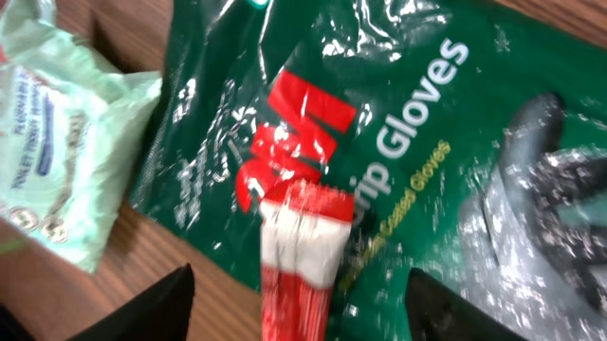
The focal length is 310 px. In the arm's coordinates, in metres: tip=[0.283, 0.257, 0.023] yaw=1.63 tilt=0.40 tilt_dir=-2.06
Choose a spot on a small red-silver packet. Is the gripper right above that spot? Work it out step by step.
Small red-silver packet: pixel (306, 208)
Spot straight below the gripper: (309, 268)
Gap right in the image ≈ -0.002 m
Gap up in the image ≈ 0.020 m
Image right, in the arm's axes = (cos(yaw), sin(yaw)) = (cos(1.63), sin(1.63)) = (-0.059, 0.998)
Image up, in the arm's axes = (-sin(yaw), cos(yaw)) = (-0.998, -0.059)
Move = gap right × image right + gap up × image up = -0.002 × (-0.059, 0.998) + 0.020 × (-0.998, -0.059) = (-0.020, -0.003) m
New position = tip + move = (0.283, 0.257) + (-0.020, -0.003) = (0.263, 0.254) m
Distance to move = √((-0.020)² + (-0.003)²) = 0.02022 m
Lined up (within 0.02 m)? 0.02022 ≥ 0.02, so no
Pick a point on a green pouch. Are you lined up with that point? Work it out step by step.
Green pouch: pixel (77, 107)
Spot straight below the gripper: (309, 268)
Gap right in the image ≈ -0.098 m
Gap up in the image ≈ 0.053 m
Image right, in the arm's axes = (cos(yaw), sin(yaw)) = (cos(1.63), sin(1.63)) = (-0.059, 0.998)
Image up, in the arm's axes = (-sin(yaw), cos(yaw)) = (-0.998, -0.059)
Move = gap right × image right + gap up × image up = -0.098 × (-0.059, 0.998) + 0.053 × (-0.998, -0.059) = (-0.047, -0.101) m
New position = tip + move = (0.283, 0.257) + (-0.047, -0.101) = (0.236, 0.156) m
Distance to move = √((-0.047)² + (-0.101)²) = 0.111 m
Lined up (within 0.02 m)? 0.111 ≥ 0.02, so no
